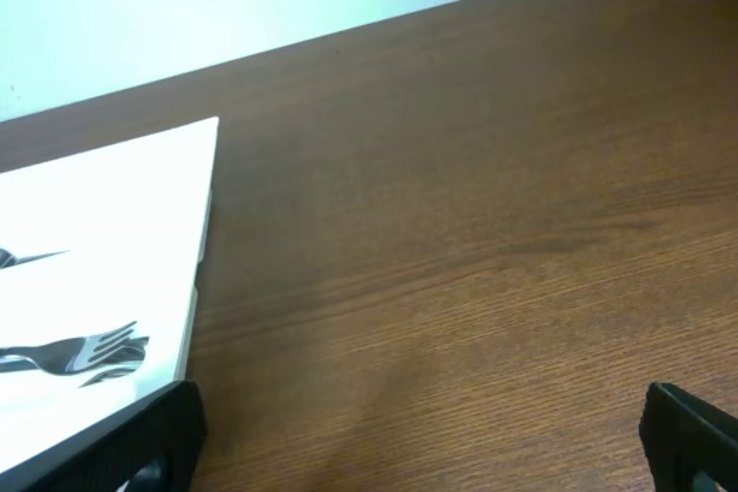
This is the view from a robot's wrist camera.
Question: Quick one: fingertip distance to the fork at (68, 356)?
Answer: around 28.9 centimetres

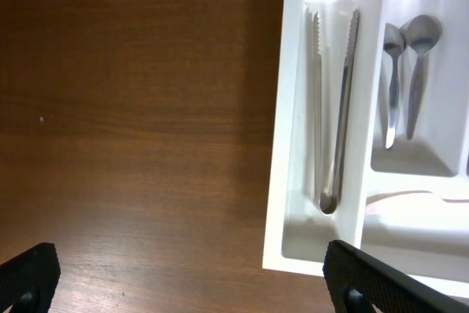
Question: Quick one: fingertip distance to the thin metal utensil at (330, 199)?
Answer: around 29.0 centimetres

